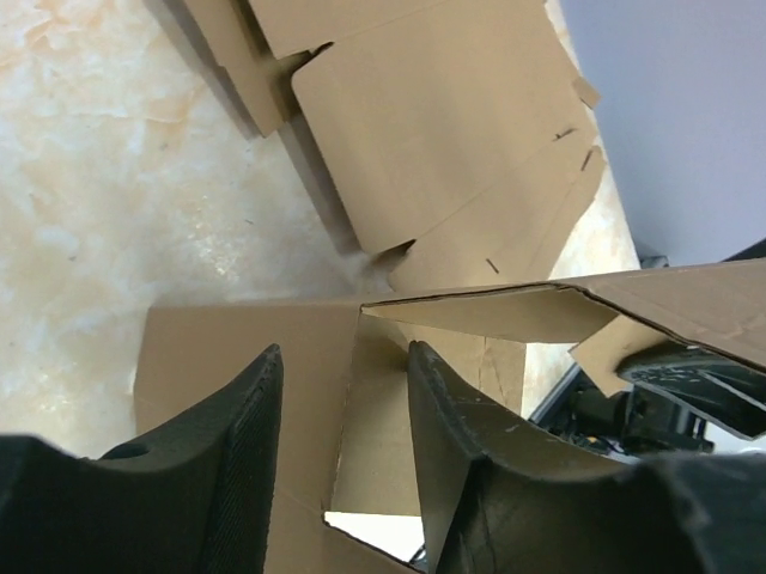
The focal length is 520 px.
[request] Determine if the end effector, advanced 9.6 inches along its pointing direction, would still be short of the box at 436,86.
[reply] Yes.
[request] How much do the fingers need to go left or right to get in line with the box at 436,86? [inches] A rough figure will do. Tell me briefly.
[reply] Estimate: 3 inches to the right.
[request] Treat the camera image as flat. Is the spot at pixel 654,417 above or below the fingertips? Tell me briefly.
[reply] In the camera image, the spot at pixel 654,417 is below the fingertips.
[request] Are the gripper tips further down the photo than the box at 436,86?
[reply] Yes.
